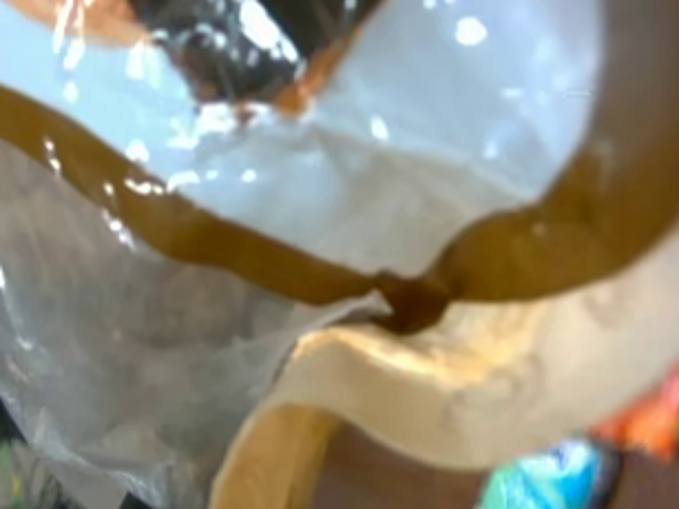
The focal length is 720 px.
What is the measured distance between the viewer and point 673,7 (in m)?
0.456

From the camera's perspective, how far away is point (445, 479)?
0.477 metres

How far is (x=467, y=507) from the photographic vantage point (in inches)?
18.11

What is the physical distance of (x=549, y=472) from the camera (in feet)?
1.314

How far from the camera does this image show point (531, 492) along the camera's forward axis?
1.319 feet

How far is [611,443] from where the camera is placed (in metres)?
0.410

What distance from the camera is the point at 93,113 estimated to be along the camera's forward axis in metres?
0.102

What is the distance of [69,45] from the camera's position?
102 millimetres

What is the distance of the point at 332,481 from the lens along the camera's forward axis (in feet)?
1.793
